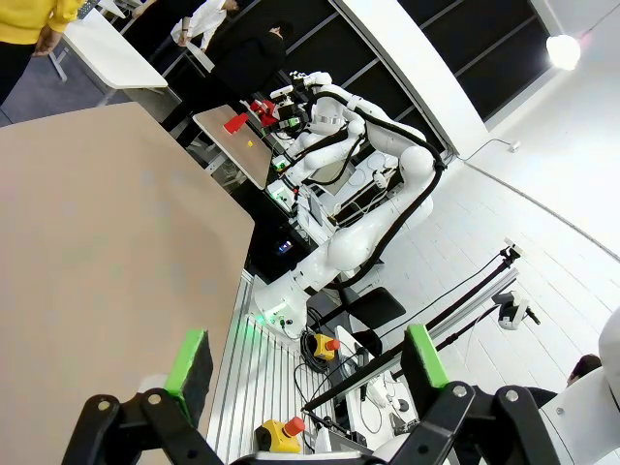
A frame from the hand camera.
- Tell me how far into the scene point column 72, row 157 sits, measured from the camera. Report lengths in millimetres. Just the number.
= 572
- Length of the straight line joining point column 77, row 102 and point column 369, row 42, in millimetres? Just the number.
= 3160
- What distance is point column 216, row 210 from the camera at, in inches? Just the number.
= 39.5
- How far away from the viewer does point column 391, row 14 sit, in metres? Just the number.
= 3.354
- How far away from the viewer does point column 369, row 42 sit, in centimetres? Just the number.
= 364.7
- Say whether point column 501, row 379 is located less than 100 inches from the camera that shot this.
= yep
